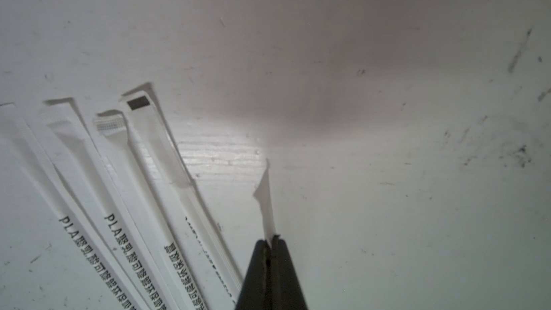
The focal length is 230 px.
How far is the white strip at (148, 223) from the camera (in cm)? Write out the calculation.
Physical span ≈ 1.8 cm
Edge pixels: (138, 228), (164, 216)
Span in pixels = sqrt((164 - 138)^2 + (228 - 216)^2) = 29 px
Depth = focal length * physical span / span in pixels = 230 * 1.8 / 29 = 14.3 cm
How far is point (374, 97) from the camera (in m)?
0.12
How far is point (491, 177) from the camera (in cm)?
14.9
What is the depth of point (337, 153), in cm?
13.3
